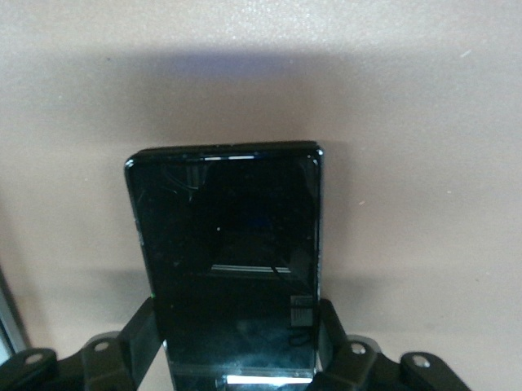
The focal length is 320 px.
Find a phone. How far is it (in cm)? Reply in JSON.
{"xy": [227, 215], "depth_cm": 11.2}
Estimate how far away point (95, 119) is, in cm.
11.5
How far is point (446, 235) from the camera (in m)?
0.127
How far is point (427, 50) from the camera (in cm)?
10.2
